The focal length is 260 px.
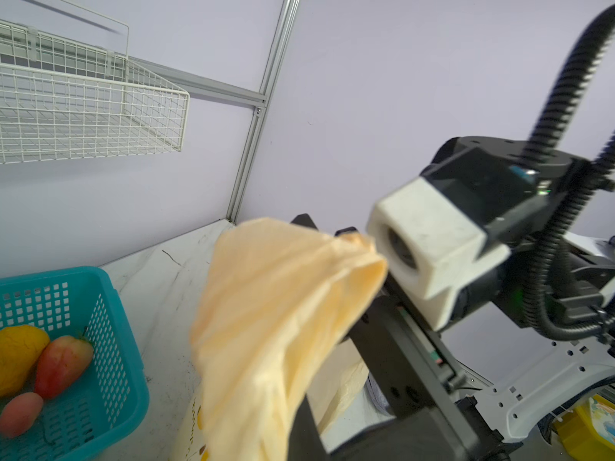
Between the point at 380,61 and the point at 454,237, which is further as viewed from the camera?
the point at 380,61

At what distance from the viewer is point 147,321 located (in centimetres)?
47.7

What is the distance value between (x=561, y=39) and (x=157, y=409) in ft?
3.09

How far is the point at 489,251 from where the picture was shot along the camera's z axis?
0.10 meters

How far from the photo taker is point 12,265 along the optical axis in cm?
38.9

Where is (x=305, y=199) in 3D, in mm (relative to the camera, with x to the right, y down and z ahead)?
(-13, -93, 830)

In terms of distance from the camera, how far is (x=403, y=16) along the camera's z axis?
0.62m

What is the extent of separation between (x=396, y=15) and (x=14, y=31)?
0.70 metres

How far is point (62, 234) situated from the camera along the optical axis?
1.448ft

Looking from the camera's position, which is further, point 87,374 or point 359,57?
point 359,57

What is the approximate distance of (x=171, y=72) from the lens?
0.46m

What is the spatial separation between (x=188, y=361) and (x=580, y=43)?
55.1 cm

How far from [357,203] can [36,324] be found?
2.377ft

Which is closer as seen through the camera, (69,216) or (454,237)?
(454,237)

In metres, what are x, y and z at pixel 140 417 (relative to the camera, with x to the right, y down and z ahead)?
(-0.190, 0.198, 0.277)

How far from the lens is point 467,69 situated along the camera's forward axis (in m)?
0.60

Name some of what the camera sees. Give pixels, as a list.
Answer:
- bag [280, 319]

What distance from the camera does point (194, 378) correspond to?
0.08m
